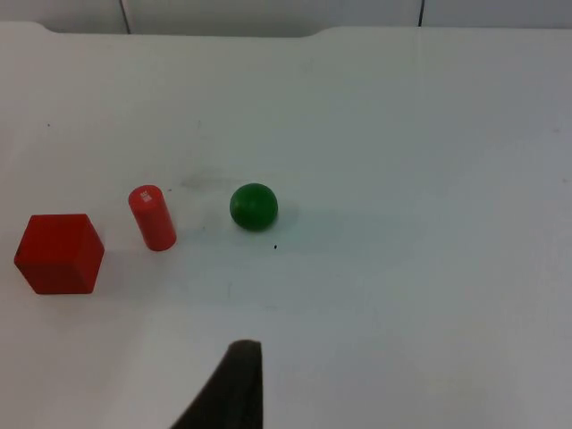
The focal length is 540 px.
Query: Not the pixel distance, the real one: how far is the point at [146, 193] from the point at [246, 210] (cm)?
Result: 8.8
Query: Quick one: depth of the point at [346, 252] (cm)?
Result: 49.3
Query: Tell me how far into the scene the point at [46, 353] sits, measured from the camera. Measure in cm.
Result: 43.9
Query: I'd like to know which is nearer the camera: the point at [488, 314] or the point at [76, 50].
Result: point at [488, 314]
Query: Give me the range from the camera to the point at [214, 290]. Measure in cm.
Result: 47.2
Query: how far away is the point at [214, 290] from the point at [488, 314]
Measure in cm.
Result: 22.8
